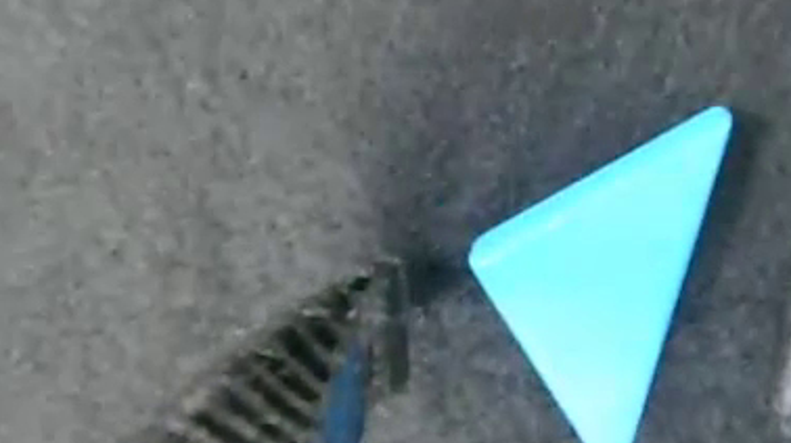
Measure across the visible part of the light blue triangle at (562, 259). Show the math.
Real size ≈ 2.4 cm
Endpoints: (484, 233), (678, 298)
Apparent size = √((678 − 484)² + (298 − 233)²) = 205 px
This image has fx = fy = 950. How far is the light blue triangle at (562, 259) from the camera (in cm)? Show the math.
Distance from the camera = focal length × real size / apparent size = 950 × 2.4 / 205 = 11.1 cm
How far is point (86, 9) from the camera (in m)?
0.114
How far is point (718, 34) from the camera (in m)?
0.107
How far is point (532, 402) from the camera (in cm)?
12.3
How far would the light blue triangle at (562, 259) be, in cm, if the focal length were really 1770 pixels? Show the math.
Distance from the camera = focal length × real size / apparent size = 1770 × 2.4 / 205 = 20.7 cm
